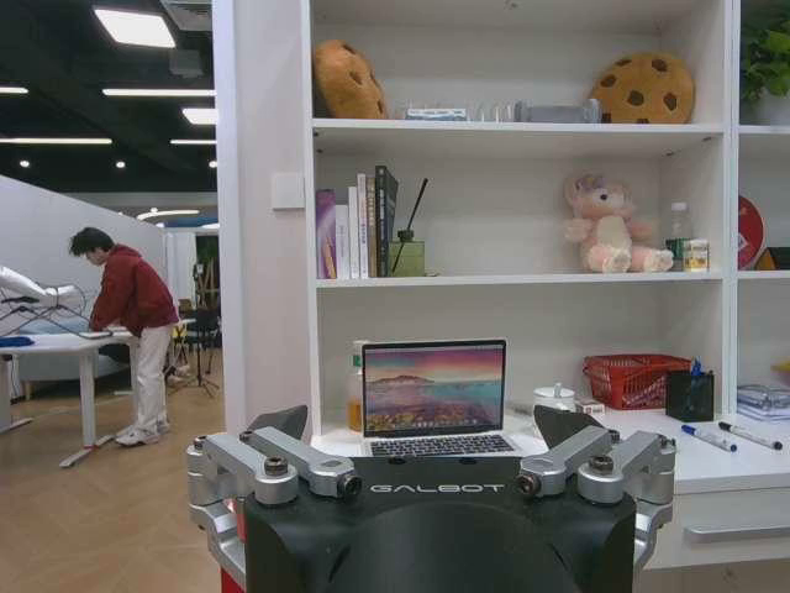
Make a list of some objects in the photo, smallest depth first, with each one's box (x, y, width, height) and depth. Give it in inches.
marker pen: [681, 424, 56, 28]; 37.6 in
silver laptop: [363, 339, 155, 118]; 39.7 in
cookie-shaped pillow: [314, 40, 74, 79]; 41.1 in
bottle with yellow liquid: [347, 340, 20, 91]; 43.1 in
black pen holder: [665, 371, 50, 52]; 43.4 in
book: [348, 187, 12, 92]; 43.6 in
book: [316, 189, 21, 90]; 43.6 in
book: [335, 204, 16, 75]; 43.8 in
book: [375, 166, 24, 111]; 43.9 in
green potted plant: [739, 2, 51, 123]; 46.2 in
green reed diffuser: [389, 178, 39, 99]; 46.8 in
red plastic basket: [584, 355, 107, 55]; 47.4 in
cookie-shaped pillow: [590, 53, 105, 71]; 48.6 in
pink plush toy: [564, 174, 109, 99]; 49.5 in

